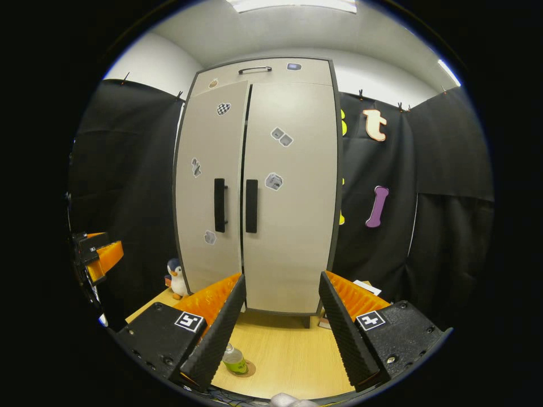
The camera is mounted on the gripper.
what depth is the point at x=270, y=91 at
Report lengths in cm. -> Around 38.8 centimeters.
Calculate the distance from the point at x=353, y=110 to the cabinet at x=261, y=186. Report lengths in cm. -> Around 96.9 centimeters.
How distant is the point at x=277, y=138 from the point at x=362, y=109 in cm? -> Around 91.3 centimeters.
Please tell me the depth of the cabinet at x=261, y=186 as seen from the camera. Report lengths in cm. -> Around 41.9 centimeters.
How far from the camera would you say the point at x=277, y=138 is in cm? -> Around 40.3 centimeters.
Need depth of the point at x=353, y=110 from the camera. Report lengths in cm. -> Around 84.8 centimeters.
